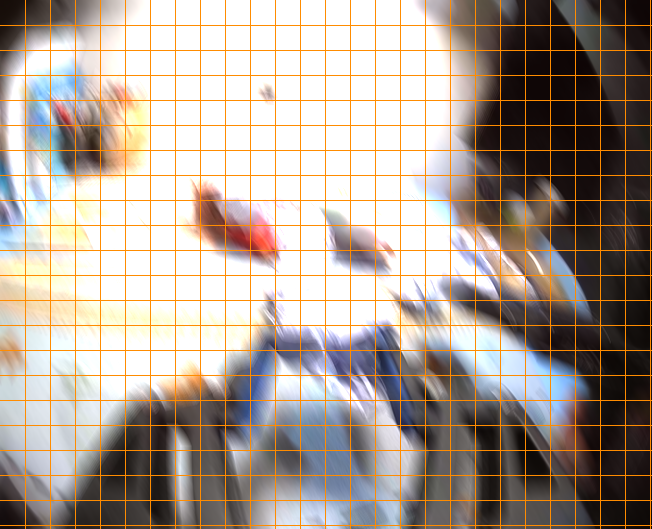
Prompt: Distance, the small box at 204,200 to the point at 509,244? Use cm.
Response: 55.5

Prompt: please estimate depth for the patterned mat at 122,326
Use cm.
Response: 14.9

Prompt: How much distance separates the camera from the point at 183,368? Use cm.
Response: 14.7

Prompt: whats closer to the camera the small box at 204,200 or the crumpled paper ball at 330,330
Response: crumpled paper ball

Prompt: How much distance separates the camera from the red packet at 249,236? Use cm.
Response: 24.0

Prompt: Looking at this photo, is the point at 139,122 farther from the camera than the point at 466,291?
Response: Yes.

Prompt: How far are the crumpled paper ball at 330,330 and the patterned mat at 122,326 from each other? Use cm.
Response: 17.0

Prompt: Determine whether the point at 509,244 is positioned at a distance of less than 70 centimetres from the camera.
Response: Yes.

